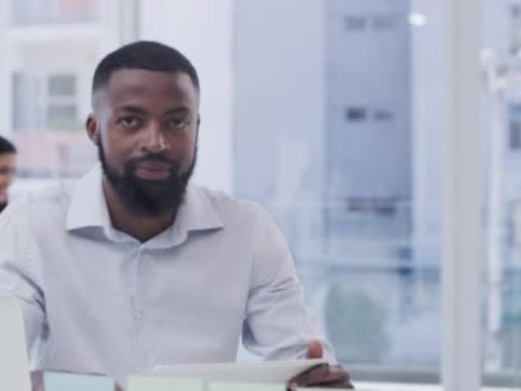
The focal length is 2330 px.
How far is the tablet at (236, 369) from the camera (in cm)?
259.3
